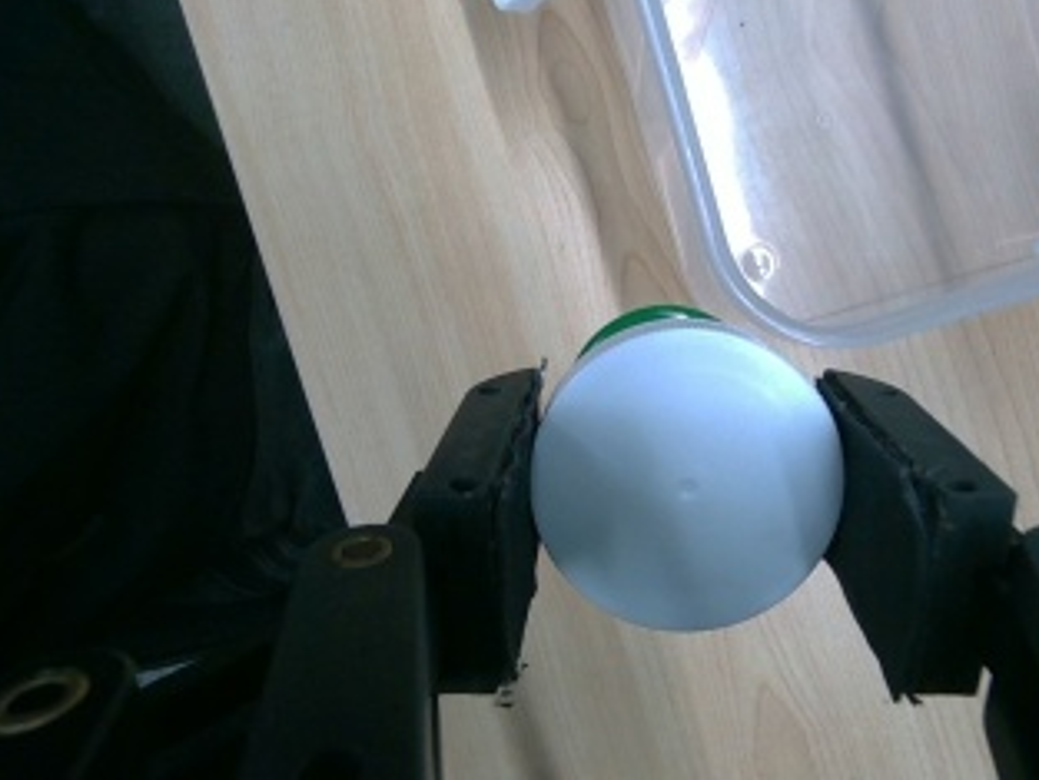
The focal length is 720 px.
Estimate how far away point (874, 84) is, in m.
0.277
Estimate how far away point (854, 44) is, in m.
0.276
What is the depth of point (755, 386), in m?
0.085
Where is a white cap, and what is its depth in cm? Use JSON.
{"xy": [685, 449], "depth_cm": 8.4}
